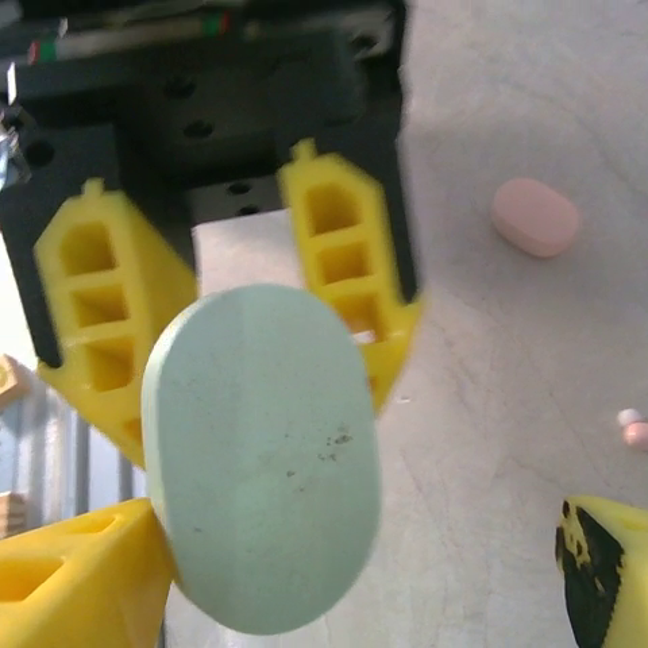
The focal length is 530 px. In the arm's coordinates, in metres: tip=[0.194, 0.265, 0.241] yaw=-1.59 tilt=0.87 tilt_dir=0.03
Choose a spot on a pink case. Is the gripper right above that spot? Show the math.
Pink case: at (536, 216)
Spot straight below the gripper: (366, 526)
Gap right in the image ≈ 0.105 m
Gap up in the image ≈ 0.201 m
Image right, in the arm's axes = (cos(yaw), sin(yaw)) = (cos(-1.59), sin(-1.59)) = (-0.019, -1.000)
Image up, in the arm's axes = (-sin(yaw), cos(yaw)) = (1.000, -0.019)
Move = gap right · image right + gap up · image up = 0.105 · (-0.019, -1.000) + 0.201 · (1.000, -0.019) = (0.199, -0.109) m
Target = tip + move = (0.194, 0.265) + (0.199, -0.109) = (0.393, 0.156) m
Distance to move = √(0.199² + (-0.109)²) = 0.227 m
Lined up (within 0.02 m)? 0.227 ≥ 0.02, so no
